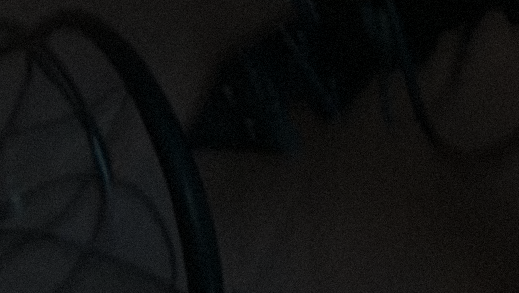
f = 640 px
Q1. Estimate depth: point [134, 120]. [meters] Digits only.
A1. 0.52

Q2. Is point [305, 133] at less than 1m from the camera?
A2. Yes.

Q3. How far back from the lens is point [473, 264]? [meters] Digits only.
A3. 0.56

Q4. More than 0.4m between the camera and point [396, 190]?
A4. Yes.

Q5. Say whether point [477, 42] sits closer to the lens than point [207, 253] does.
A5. No.

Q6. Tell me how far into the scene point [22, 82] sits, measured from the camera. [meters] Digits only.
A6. 0.50

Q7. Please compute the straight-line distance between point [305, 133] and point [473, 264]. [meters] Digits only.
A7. 0.18

